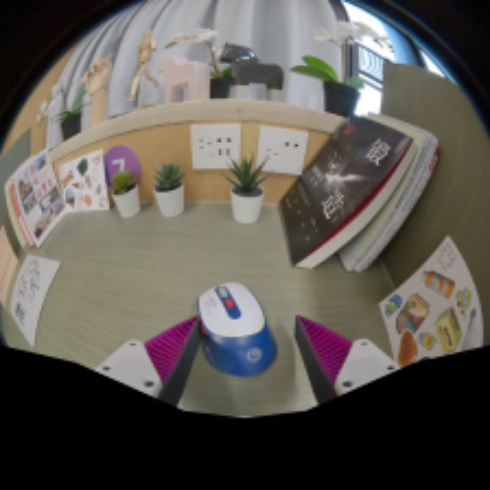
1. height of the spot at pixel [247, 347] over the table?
1.3 in
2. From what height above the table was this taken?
8.1 in
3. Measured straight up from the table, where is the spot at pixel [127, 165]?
3.7 in
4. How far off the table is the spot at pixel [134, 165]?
3.6 in
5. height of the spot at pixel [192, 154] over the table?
4.2 in
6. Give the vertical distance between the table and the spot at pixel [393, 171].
6.7 in
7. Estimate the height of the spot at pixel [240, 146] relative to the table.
4.8 in
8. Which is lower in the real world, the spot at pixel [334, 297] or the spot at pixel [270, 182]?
the spot at pixel [334, 297]
